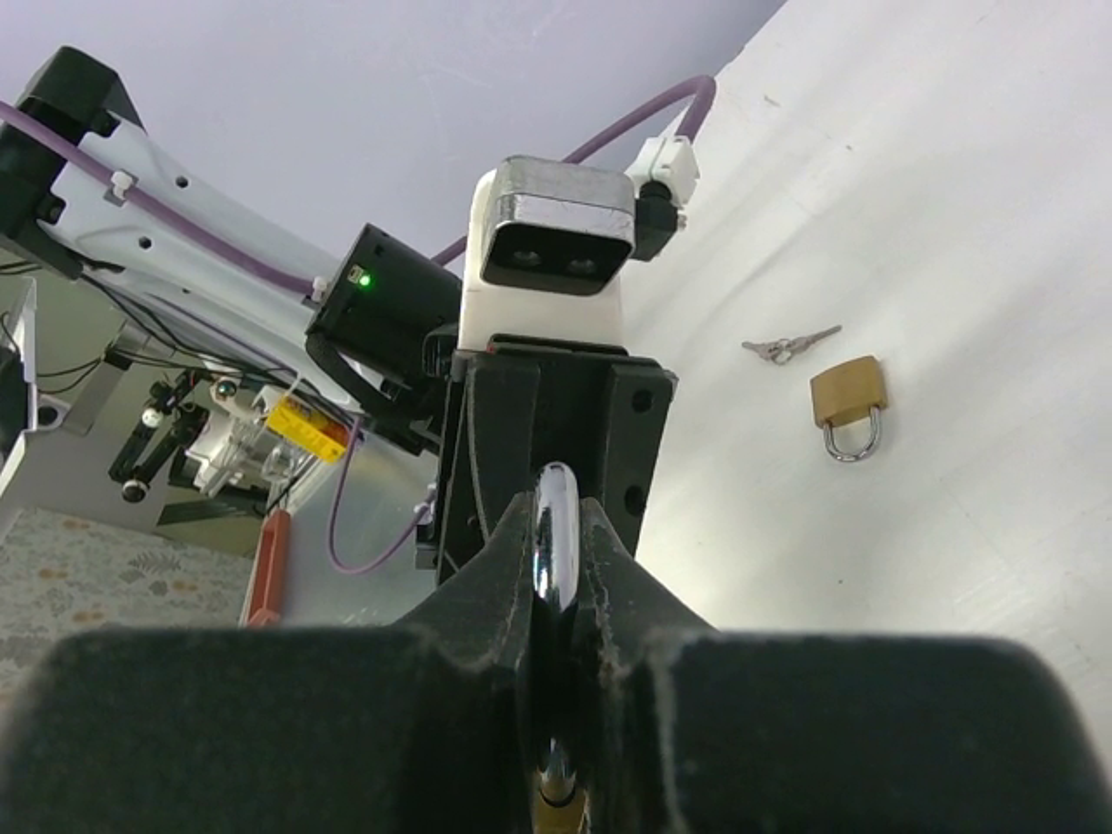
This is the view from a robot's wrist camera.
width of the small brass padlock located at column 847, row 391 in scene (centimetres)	3.7
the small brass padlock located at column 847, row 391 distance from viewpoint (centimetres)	36.6
